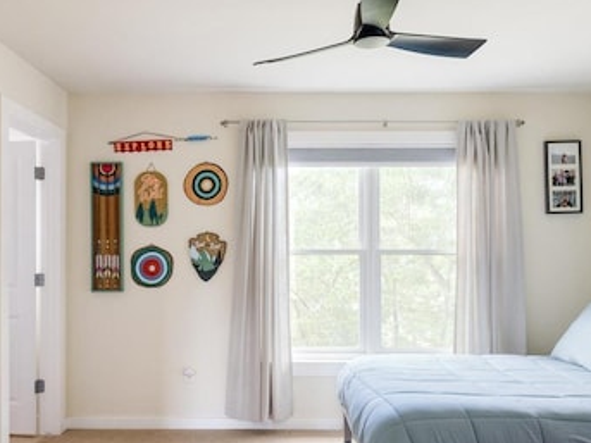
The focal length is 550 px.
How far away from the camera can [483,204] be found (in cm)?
407

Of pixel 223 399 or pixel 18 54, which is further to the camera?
pixel 223 399

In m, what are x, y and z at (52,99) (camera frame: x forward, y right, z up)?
(3.82, -1.70, 0.84)

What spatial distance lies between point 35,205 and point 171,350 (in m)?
1.45

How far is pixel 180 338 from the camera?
401 centimetres

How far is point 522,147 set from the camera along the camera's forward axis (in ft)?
13.9

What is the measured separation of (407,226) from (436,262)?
0.35 metres

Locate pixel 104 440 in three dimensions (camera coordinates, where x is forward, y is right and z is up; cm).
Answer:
(371, -136, -155)

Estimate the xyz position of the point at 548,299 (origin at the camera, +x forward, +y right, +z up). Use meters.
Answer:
(4.17, 1.88, -0.59)

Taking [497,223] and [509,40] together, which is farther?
[497,223]

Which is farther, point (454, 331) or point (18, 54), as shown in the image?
point (454, 331)

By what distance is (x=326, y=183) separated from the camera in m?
4.25

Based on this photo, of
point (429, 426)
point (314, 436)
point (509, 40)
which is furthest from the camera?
point (314, 436)

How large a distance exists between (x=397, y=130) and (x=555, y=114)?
1.18 metres

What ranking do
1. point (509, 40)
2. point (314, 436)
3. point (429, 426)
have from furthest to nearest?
1. point (314, 436)
2. point (509, 40)
3. point (429, 426)

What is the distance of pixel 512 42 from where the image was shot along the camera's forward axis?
3.28m

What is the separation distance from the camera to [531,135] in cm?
425

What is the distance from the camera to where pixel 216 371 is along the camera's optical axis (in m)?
4.00

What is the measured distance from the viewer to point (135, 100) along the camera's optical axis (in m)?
4.13

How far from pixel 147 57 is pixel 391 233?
214 centimetres

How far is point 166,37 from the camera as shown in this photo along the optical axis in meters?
3.08

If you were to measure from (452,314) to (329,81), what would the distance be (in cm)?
193

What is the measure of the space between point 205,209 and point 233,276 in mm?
538
